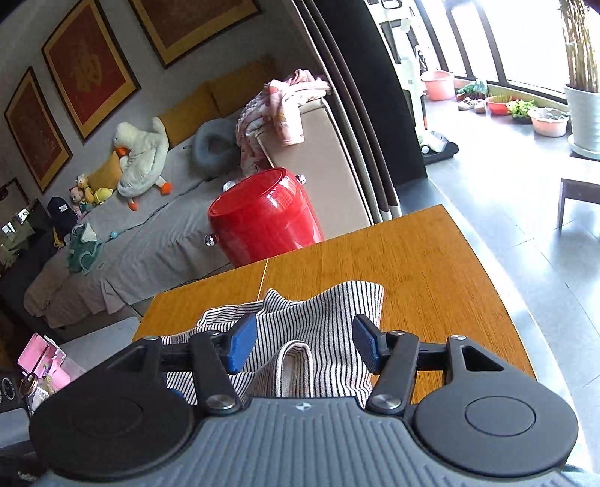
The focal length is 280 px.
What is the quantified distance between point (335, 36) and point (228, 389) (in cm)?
135.8

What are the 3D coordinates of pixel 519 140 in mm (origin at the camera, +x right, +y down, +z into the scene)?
(1456, -764, 1349)

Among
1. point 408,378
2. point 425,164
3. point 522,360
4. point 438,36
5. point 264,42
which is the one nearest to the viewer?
point 408,378

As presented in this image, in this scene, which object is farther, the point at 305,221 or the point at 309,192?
the point at 309,192

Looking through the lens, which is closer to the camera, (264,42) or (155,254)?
(155,254)

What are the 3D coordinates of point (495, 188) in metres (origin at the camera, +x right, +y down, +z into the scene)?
(0.955, -0.323, 1.124)

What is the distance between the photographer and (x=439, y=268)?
0.27 meters

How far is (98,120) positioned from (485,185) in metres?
2.52

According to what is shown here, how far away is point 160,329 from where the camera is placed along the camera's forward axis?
40.4 cm

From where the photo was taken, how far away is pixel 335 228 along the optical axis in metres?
0.96

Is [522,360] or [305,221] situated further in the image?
[305,221]

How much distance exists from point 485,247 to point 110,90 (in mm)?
2352

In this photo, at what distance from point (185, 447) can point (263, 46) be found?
172.2 centimetres

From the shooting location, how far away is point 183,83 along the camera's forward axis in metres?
1.36

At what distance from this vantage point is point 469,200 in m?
1.15

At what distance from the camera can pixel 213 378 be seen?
0.06 metres

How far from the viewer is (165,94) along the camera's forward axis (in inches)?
54.98

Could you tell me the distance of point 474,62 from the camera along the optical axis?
212.3 cm

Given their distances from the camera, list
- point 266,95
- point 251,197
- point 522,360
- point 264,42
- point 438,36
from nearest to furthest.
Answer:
point 522,360, point 251,197, point 266,95, point 264,42, point 438,36

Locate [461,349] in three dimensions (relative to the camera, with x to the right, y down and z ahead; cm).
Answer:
(4.9, 3.0, 7.3)

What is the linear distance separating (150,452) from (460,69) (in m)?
3.94

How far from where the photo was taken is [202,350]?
0.08 meters

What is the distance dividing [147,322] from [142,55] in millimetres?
1771
